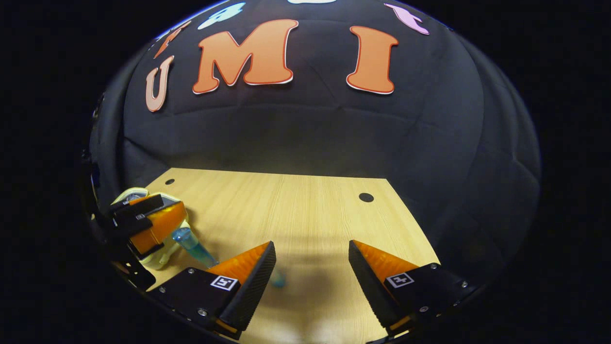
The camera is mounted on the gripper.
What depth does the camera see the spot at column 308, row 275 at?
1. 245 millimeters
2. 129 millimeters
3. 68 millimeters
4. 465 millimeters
1. 245 millimeters

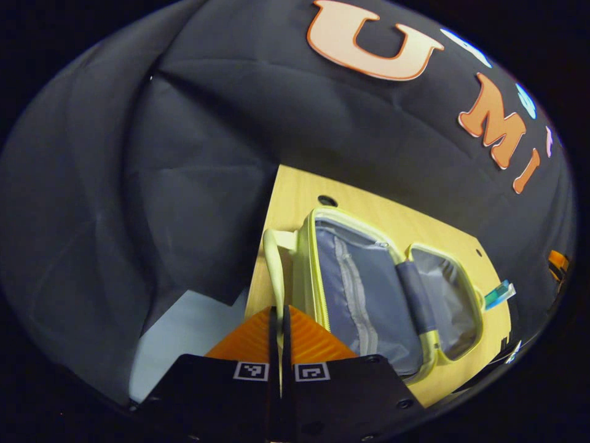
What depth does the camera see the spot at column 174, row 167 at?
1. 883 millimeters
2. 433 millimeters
2. 433 millimeters

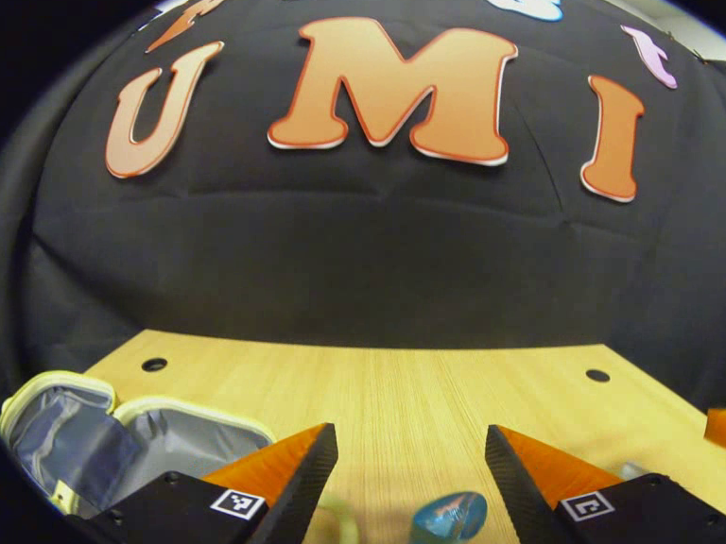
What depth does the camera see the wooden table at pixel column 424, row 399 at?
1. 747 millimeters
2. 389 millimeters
2. 389 millimeters

